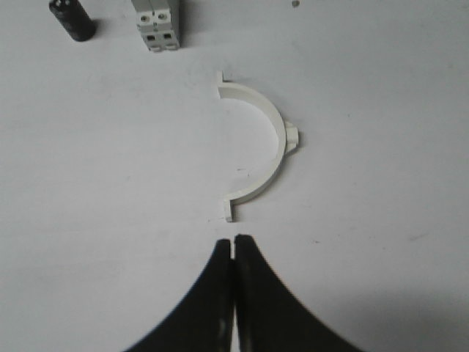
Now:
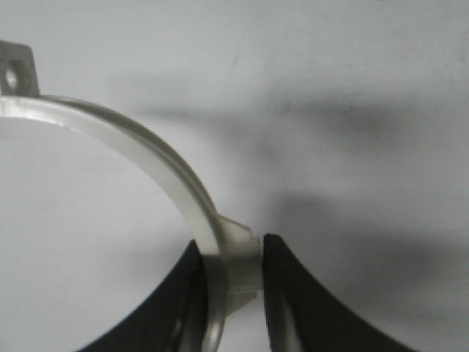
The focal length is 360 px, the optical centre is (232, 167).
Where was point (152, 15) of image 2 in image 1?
[55, 60]
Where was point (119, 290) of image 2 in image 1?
[11, 182]
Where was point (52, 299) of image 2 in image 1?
out of view
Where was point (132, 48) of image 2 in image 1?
[43, 73]
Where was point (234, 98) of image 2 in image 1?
[86, 91]
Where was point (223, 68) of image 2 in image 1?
[83, 79]
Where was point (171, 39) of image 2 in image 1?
[61, 69]
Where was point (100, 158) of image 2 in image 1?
[17, 119]
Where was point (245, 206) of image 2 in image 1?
[83, 138]
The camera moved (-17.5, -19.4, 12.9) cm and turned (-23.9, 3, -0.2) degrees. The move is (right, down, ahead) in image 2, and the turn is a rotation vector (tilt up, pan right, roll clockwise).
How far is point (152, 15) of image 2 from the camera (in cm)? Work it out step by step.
Match in image 1: (55, 60)
Lens distortion: small
Without the rotation = (55, 60) rotated by (23.9, -3, 0.2) degrees = (-20, -149)
Disparity in x = -20 - 152 = -172 px
Pixels from centre = -20 - 232 = -252 px
Depth = (focal length * move right - pixels from centre * move ahead) / disparity = (360 * (-17.5) - (-252) * 12.9) / (-172) = (-6300 - (-3250.8)) / (-172) = -3049.2 / (-172) = 17.7 cm
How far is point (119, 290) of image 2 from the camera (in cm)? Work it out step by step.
Match in image 1: (11, 182)
Lens distortion: small
Without the rotation = (11, 182) rotated by (23.9, -3, 0.2) degrees = (-34, 22)
Disparity in y = 22 - 290 = -268 px
Pixels from centre = 22 - 167 = -145 px
Depth = (focal length * move down - pixels from centre * move ahead) / disparity = (360 * (-19.4) - (-145) * 12.9) / (-268) = (-6984 - (-1870.5)) / (-268) = -5113.5 / (-268) = 19.1 cm
